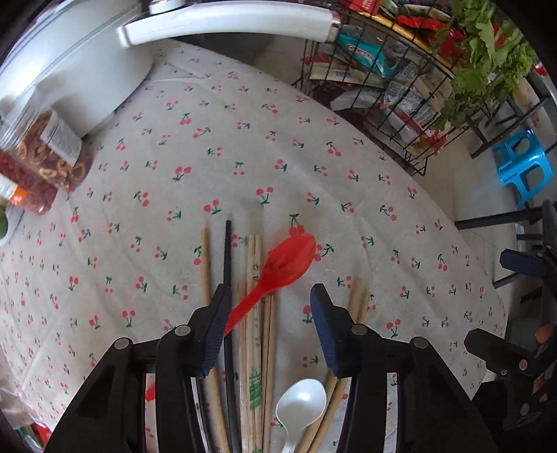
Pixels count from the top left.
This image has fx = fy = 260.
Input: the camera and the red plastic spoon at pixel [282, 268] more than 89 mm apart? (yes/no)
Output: yes
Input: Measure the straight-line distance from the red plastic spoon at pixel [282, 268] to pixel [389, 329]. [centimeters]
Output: It comes to 10.6 cm.
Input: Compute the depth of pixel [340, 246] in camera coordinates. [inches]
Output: 6.5 in.
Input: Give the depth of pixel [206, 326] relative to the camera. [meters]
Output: Maybe 0.070 m.
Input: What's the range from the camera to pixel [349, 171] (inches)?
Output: Depth: 7.3 in.
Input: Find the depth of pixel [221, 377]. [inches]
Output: The depth is 4.9 in.
